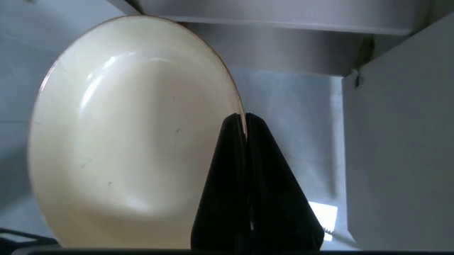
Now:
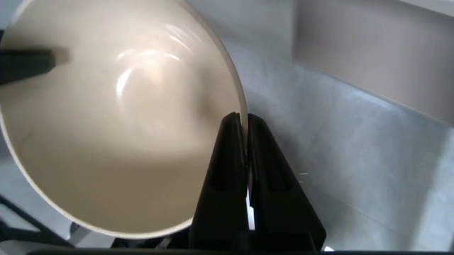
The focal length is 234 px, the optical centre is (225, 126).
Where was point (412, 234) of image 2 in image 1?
[332, 160]
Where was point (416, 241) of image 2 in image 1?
[337, 164]
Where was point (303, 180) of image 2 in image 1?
hidden
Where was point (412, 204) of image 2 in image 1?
[326, 137]
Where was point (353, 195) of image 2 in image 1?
[284, 145]
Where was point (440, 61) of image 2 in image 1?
[293, 30]
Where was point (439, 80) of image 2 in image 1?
[297, 44]
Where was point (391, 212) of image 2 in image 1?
[314, 149]
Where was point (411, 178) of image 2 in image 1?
[319, 119]
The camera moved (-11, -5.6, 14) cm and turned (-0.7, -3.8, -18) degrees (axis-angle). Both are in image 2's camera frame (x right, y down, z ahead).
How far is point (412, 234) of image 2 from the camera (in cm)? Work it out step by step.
Match in image 1: (332, 160)
Lens distortion: small
With the camera's turn undone = (332, 160) rotated by (0.7, 3.8, 18) degrees = (335, 193)
Parallax in x = 335 − 412 = -77 px
Pixels from centre = 335 − 225 = 110 px
Depth = (focal length × move right − pixels from centre × move ahead) / parallax = (234 × (-11) − 110 × 14) / (-77) = (-2574 − 1540) / (-77) = -4114 / (-77) = 53.4 cm
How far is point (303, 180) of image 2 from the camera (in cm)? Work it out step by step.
Match in image 1: hidden, so can't triangulate
Depth ≈ 60.1 cm
